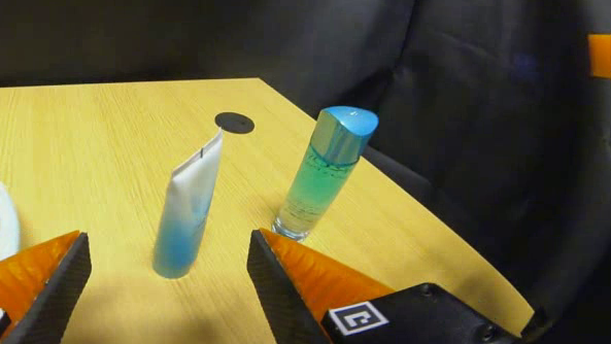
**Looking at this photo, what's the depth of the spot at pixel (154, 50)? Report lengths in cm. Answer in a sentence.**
In this image, the depth of the spot at pixel (154, 50) is roughly 38.6 cm.

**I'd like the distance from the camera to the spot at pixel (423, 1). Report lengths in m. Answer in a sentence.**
The estimated depth of the spot at pixel (423, 1) from the camera is 0.575 m.

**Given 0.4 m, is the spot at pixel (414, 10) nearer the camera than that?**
Nope

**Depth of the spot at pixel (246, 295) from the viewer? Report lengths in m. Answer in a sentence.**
The depth of the spot at pixel (246, 295) is 0.235 m.

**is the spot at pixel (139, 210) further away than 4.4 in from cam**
Yep

